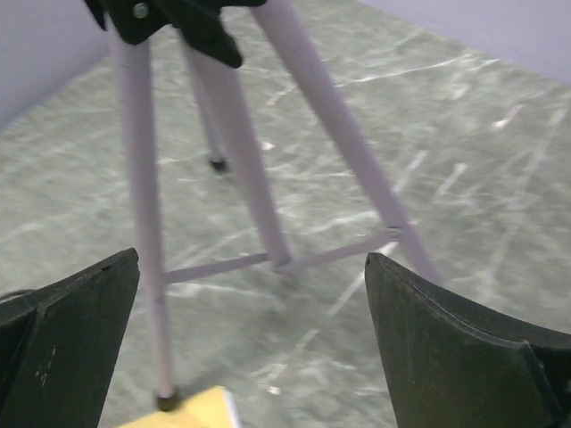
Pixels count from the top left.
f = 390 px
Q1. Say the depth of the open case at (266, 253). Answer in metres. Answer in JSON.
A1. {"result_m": null}

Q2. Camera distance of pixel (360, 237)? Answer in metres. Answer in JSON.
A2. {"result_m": 0.38}

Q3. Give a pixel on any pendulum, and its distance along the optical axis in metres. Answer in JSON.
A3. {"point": null, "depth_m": null}

